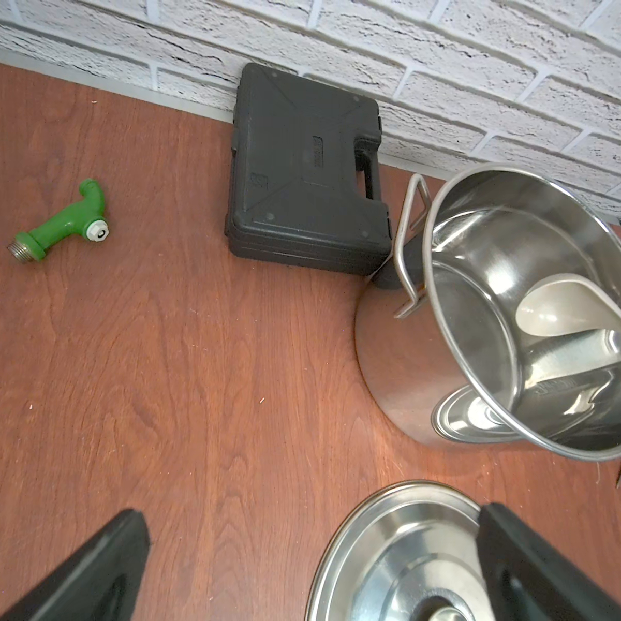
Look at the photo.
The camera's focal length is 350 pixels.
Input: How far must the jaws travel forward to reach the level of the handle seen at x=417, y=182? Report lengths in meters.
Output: approx. 0.250 meters
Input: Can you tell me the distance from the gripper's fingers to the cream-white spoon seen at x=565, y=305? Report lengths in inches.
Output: approx. 14.1 inches
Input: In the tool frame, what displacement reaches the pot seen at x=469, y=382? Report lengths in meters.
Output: right: 0.111 meters, then down: 0.063 meters, then forward: 0.142 meters
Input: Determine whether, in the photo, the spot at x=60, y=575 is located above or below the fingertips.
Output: below
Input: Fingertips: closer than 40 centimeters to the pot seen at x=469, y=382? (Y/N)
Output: Y
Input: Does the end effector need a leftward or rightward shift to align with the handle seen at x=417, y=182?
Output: right
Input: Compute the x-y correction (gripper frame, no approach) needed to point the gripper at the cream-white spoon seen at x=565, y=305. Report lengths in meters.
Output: right: 0.249 meters, then down: 0.055 meters
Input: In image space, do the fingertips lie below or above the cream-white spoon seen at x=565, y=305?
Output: below
